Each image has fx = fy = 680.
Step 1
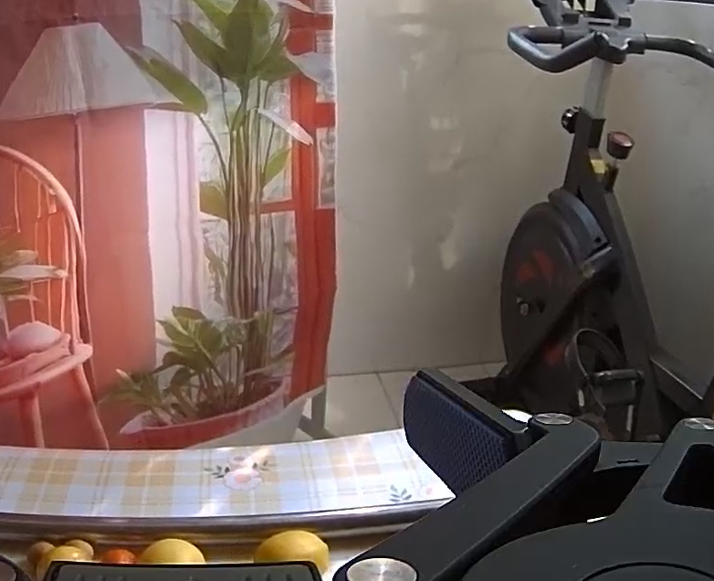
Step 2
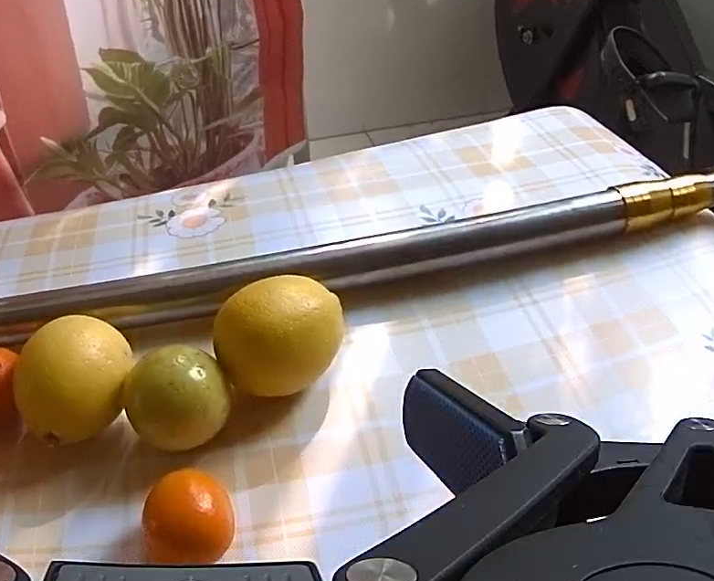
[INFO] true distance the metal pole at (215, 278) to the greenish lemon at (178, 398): 0.1m
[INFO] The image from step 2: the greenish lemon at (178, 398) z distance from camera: 0.3m
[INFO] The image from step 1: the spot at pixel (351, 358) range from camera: 1.7m
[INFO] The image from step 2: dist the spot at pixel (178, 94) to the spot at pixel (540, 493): 0.9m
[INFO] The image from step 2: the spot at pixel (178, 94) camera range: 0.9m
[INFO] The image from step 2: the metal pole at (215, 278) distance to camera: 0.4m
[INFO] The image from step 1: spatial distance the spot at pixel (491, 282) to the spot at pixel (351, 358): 0.4m
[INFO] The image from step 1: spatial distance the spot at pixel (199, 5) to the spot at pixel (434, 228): 0.9m
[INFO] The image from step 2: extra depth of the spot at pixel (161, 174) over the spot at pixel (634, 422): 0.6m
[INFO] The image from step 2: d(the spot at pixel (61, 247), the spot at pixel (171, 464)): 0.2m
